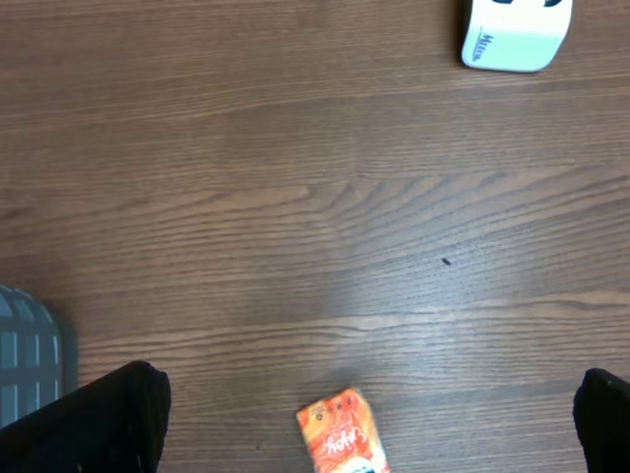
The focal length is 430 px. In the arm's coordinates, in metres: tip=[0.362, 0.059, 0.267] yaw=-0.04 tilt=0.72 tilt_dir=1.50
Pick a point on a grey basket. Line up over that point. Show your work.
Grey basket: pixel (11, 346)
Going straight down, the gripper lands at: (355, 362)
Error right in the image ≈ -0.213 m
Error up in the image ≈ 0.007 m
Image right, in the arm's axes = (cos(yaw), sin(yaw)) = (cos(-0.04), sin(-0.04)) = (0.999, -0.040)
Image up, in the arm's axes = (-sin(yaw), cos(yaw)) = (0.040, 0.999)
Move = error right × image right + error up × image up = -0.213 × (0.999, -0.040) + 0.007 × (0.040, 0.999) = (-0.213, 0.016) m
Target = tip + move = (0.362, 0.059) + (-0.213, 0.016) = (0.149, 0.075) m
Length of the move = √((-0.213)² + 0.016²) = 0.214 m
Lined up before moving (within 0.02 m)? 0.214 ≥ 0.02, so no
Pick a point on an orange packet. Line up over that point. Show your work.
Orange packet: pixel (336, 422)
Going straight down, the gripper lands at: (355, 362)
Error right in the image ≈ -0.013 m
Error up in the image ≈ -0.044 m
Image right, in the arm's axes = (cos(yaw), sin(yaw)) = (cos(-0.04), sin(-0.04)) = (0.999, -0.040)
Image up, in the arm's axes = (-sin(yaw), cos(yaw)) = (0.040, 0.999)
Move = error right × image right + error up × image up = -0.013 × (0.999, -0.040) + (-0.044) × (0.040, 0.999) = (-0.015, -0.043) m
Target = tip + move = (0.362, 0.059) + (-0.015, -0.043) = (0.347, 0.016) m
Length of the move = √((-0.015)² + (-0.043)²) = 0.046 m
Lined up before moving (within 0.02 m)? 0.046 ≥ 0.02, so no
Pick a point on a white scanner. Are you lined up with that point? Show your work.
White scanner: pixel (517, 28)
Going straight down, the gripper lands at: (355, 362)
Error right in the image ≈ 0.140 m
Error up in the image ≈ 0.290 m
Image right, in the arm's axes = (cos(yaw), sin(yaw)) = (cos(-0.04), sin(-0.04)) = (0.999, -0.040)
Image up, in the arm's axes = (-sin(yaw), cos(yaw)) = (0.040, 0.999)
Move = error right × image right + error up × image up = 0.140 × (0.999, -0.040) + 0.290 × (0.040, 0.999) = (0.151, 0.284) m
Target = tip + move = (0.362, 0.059) + (0.151, 0.284) = (0.513, 0.343) m
Length of the move = √(0.151² + 0.284²) = 0.322 m
Lined up (within 0.02 m)? 0.322 ≥ 0.02, so no
